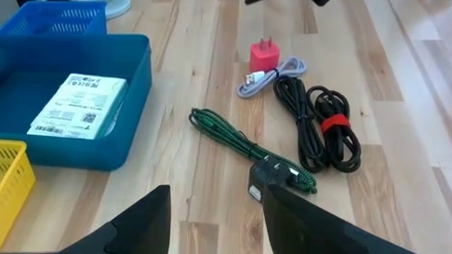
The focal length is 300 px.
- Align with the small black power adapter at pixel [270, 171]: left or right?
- right
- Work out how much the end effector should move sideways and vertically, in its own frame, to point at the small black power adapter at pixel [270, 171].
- 6.4 cm right, 6.6 cm down
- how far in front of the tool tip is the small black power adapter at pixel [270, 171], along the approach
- 16.8 cm
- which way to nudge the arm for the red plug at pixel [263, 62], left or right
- right
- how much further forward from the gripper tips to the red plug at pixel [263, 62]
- 32.4 cm
